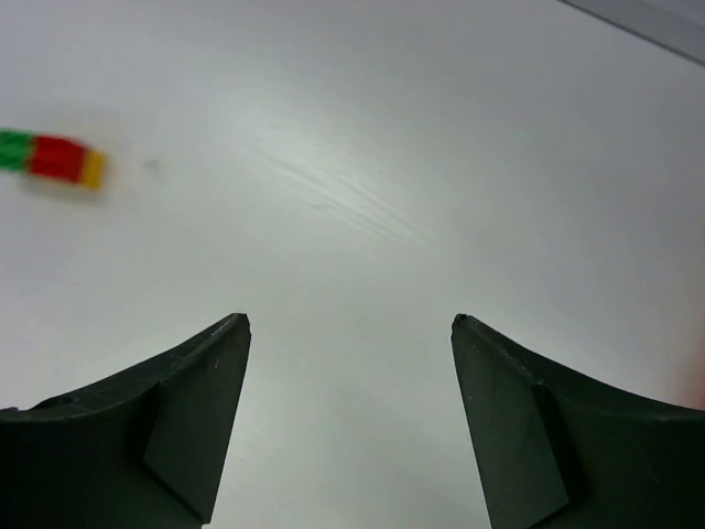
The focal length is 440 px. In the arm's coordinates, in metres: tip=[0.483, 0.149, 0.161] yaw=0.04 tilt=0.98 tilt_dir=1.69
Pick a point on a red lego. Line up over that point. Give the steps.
Red lego: pixel (57, 159)
Spot straight below the gripper: (381, 320)
Error right in the image ≈ -0.231 m
Error up in the image ≈ 0.118 m
Image right, in the arm's axes = (cos(yaw), sin(yaw)) = (cos(0.04), sin(0.04)) = (0.999, 0.040)
Image up, in the arm's axes = (-sin(yaw), cos(yaw)) = (-0.040, 0.999)
Move = error right · image right + error up · image up = -0.231 · (0.999, 0.040) + 0.118 · (-0.040, 0.999) = (-0.235, 0.109) m
New position = tip + move = (0.483, 0.149) + (-0.235, 0.109) = (0.248, 0.258) m
Length of the move = √((-0.235)² + 0.109²) = 0.259 m
Lined up before the move (within 0.02 m)? 0.259 ≥ 0.02, so no
